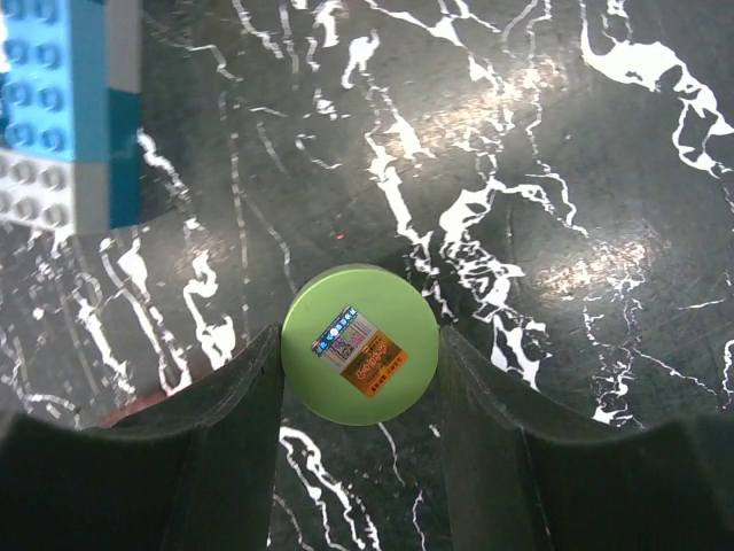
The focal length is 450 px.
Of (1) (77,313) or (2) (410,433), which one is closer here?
(2) (410,433)

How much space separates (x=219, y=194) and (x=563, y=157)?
153mm

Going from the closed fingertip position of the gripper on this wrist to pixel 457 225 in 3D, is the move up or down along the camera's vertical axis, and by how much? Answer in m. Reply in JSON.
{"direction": "up", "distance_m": 0.043}

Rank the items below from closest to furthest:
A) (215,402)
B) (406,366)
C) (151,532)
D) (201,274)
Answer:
(151,532)
(215,402)
(406,366)
(201,274)

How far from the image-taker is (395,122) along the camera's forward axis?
0.613ft

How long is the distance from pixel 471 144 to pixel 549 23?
0.164ft

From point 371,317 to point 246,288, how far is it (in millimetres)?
108

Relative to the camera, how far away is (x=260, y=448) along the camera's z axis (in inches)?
4.33

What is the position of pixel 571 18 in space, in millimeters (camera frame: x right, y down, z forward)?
(75, -95, 162)

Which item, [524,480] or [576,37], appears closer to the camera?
[524,480]

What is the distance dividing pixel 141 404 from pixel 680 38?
11.78 inches

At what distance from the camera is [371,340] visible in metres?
0.136

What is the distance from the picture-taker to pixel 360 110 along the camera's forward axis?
18.9 cm

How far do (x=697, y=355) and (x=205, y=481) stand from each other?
0.191 metres

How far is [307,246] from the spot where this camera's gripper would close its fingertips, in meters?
0.075

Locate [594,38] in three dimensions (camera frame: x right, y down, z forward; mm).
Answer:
(83, -88, 162)

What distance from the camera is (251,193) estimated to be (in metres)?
0.211

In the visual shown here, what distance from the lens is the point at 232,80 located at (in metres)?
0.200

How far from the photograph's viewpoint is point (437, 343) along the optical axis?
0.138 metres

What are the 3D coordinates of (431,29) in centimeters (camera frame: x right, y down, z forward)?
(2.5, -9.8, 17.5)

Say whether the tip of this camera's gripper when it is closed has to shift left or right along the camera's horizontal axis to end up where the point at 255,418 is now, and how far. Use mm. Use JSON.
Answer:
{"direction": "left", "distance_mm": 25}

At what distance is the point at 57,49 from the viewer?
17.4cm

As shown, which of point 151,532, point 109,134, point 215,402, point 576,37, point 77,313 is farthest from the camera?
point 77,313

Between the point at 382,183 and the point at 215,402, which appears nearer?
the point at 215,402

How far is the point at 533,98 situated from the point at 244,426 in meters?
0.155

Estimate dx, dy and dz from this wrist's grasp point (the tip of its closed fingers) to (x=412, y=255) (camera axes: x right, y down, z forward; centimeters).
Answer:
(2.1, -3.1, 4.9)

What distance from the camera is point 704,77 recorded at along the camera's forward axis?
0.513 feet
